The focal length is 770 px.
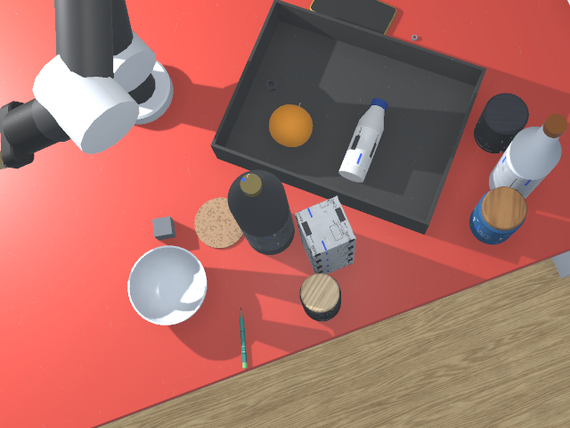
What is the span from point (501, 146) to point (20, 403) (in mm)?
948

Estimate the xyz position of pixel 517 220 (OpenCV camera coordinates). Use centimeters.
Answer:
(37.1, 1.1, 123.5)

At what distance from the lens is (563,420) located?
1.955 metres

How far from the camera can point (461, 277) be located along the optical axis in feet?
4.390

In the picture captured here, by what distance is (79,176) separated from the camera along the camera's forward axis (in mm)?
1430

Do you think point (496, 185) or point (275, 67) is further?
point (275, 67)

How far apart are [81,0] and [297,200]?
0.550m

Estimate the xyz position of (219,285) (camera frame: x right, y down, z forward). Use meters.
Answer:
(-0.116, 0.127, 1.364)

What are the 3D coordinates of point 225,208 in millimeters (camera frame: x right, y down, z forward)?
(-107, -10, 1392)

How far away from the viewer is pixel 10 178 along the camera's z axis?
4.719 feet

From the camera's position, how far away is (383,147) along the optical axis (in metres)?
1.400

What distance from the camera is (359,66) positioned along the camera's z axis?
1440mm

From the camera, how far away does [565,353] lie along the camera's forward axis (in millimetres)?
1993

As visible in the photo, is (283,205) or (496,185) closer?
(283,205)

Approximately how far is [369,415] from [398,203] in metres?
0.818

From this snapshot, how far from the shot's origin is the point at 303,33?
1.463 m

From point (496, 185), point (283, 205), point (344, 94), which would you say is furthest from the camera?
point (344, 94)

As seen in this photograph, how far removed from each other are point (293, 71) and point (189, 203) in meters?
0.315

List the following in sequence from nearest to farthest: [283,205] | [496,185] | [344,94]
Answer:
[283,205] < [496,185] < [344,94]

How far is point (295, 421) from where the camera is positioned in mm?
2000

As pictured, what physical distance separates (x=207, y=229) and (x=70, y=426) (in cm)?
41.2

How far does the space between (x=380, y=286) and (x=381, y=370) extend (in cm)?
73.3
